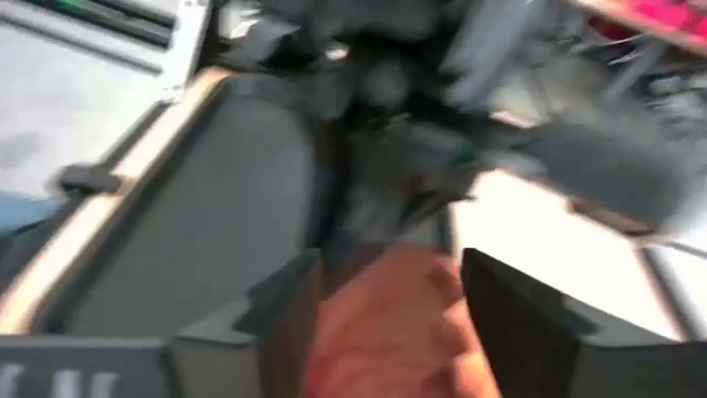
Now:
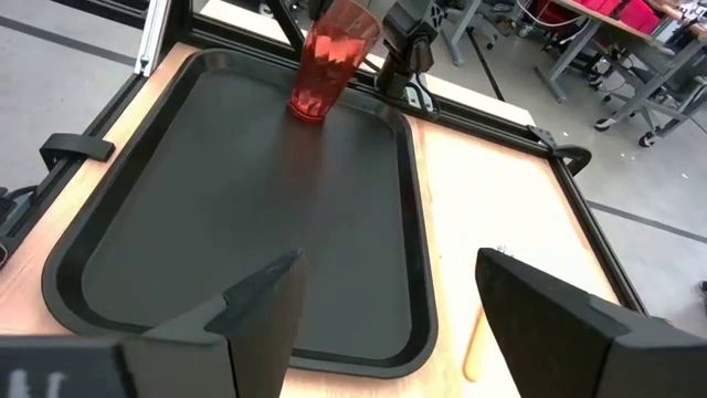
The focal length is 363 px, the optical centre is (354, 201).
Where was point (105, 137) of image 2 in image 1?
[121, 169]
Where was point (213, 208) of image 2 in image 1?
[224, 251]
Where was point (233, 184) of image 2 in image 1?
[248, 223]
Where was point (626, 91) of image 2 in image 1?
[696, 113]
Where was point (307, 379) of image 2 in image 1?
out of view
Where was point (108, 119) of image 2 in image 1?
[127, 150]
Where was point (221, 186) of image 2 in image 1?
[235, 225]
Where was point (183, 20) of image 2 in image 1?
[215, 45]
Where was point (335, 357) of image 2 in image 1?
out of view
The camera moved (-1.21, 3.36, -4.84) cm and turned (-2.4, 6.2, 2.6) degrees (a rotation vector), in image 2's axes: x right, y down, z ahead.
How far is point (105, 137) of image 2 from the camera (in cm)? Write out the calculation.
Match in image 1: (121, 169)
Lens distortion: small
Corrected for the turn = (121, 169) rotated by (2.4, -6.2, -2.6) degrees = (58, 163)
Shift in x = 58 - 105 = -47 px
Pixels from centre = 58 - 354 = -296 px
Depth = (focal length · move right - pixels from centre · move ahead) / shift = (363 · (-1.21) - (-296) · (-4.84)) / (-47) = (-439.23 - 1432.64) / (-47) = -1871.87 / (-47) = 39.8 cm
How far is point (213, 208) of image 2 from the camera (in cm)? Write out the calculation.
Match in image 1: (224, 251)
Lens distortion: small
Corrected for the turn = (224, 251) rotated by (2.4, -6.2, -2.6) degrees = (181, 245)
Shift in y = 245 - 208 = 37 px
Pixels from centre = 245 - 201 = 44 px
Depth = (focal length · move down - pixels from centre · move ahead) / shift = (363 · 3.36 - 44 · (-4.84)) / 37 = (1219.68 - (-212.96)) / 37 = 1432.64 / 37 = 38.7 cm
